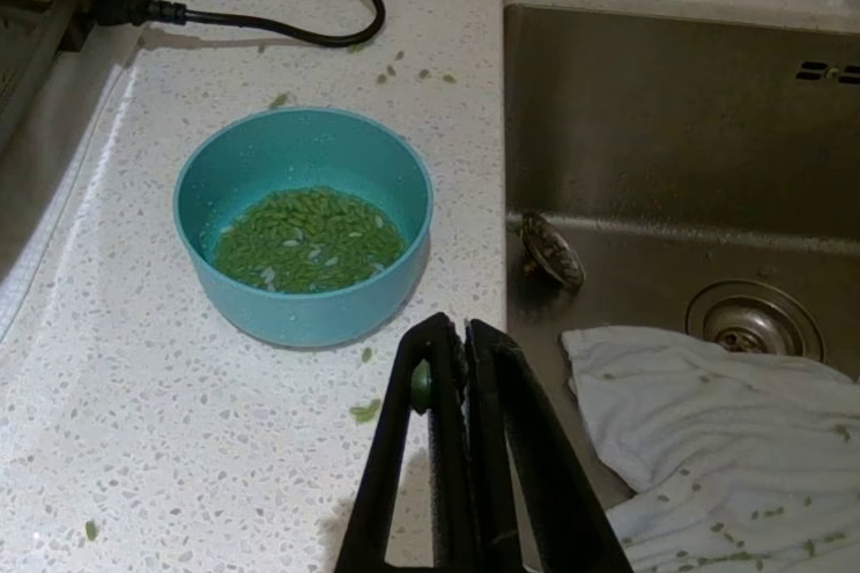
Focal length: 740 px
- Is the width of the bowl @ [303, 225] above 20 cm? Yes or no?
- No.
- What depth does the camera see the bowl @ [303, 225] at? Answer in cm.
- 34.2 cm.
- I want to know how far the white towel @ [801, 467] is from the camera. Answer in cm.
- 49.4 cm.
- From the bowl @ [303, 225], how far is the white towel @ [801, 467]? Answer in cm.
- 37.3 cm.
